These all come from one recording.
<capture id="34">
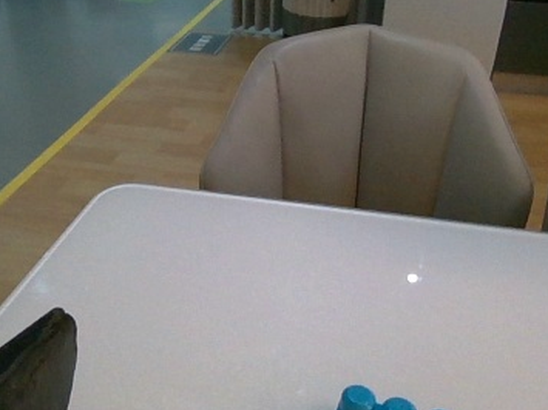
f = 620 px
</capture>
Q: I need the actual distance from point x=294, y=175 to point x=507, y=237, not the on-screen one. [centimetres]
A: 30.0 cm
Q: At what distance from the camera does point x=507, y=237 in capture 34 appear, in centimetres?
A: 79.3 cm
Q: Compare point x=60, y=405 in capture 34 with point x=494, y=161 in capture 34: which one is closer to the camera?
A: Point x=60, y=405 in capture 34
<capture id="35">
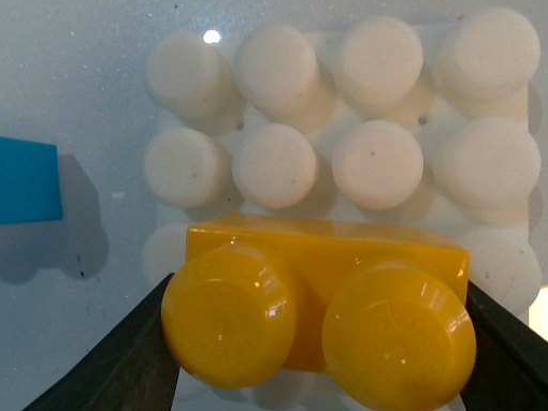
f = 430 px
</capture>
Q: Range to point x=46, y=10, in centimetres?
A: 17.9 cm
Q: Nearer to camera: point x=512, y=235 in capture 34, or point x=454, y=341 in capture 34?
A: Point x=454, y=341 in capture 34
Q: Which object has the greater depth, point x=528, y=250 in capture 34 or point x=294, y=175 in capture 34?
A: Point x=294, y=175 in capture 34
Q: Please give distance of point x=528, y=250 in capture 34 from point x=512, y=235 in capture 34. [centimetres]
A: 3.8 cm
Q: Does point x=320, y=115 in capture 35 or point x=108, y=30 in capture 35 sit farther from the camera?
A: Point x=108, y=30 in capture 35
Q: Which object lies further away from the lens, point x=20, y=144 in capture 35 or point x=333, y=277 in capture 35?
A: Point x=20, y=144 in capture 35
